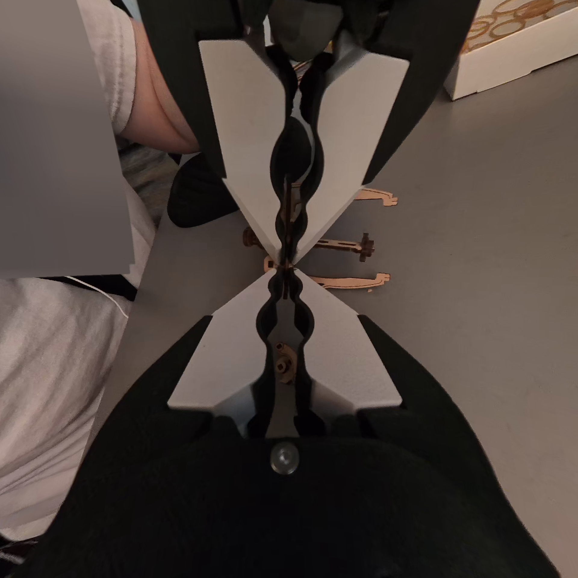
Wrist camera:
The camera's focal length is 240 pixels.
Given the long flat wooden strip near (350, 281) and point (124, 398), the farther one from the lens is the long flat wooden strip near (350, 281).
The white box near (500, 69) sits 20.1 centimetres from the camera.
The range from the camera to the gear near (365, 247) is 15.1 centimetres.
